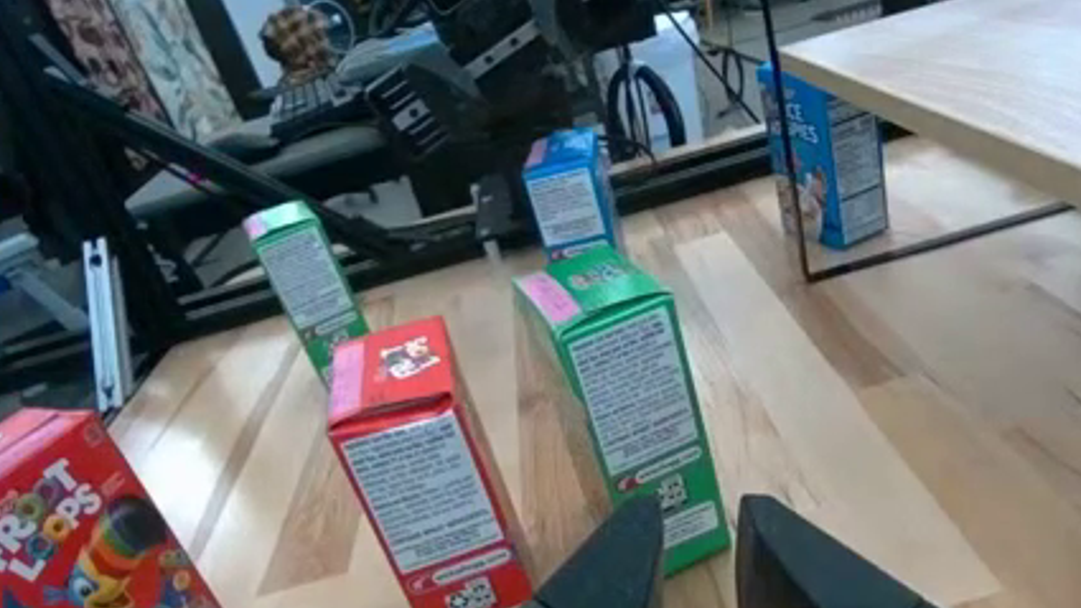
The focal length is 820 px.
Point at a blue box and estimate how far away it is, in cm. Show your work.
Pixel: (835, 204)
Edges: (771, 161), (882, 144)
Apparent size = √((882 - 771)² + (161 - 144)²) = 112 px
Physical size ≈ 7.4 cm
Distance from the camera = focal length × physical size / apparent size = 820 × 7.4 / 112 = 54.2 cm
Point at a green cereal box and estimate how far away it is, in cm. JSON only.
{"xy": [599, 311], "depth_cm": 28.7}
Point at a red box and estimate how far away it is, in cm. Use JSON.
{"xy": [21, 538], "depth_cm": 30.1}
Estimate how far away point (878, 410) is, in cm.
39.9
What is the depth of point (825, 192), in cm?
56.3
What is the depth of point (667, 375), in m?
0.302
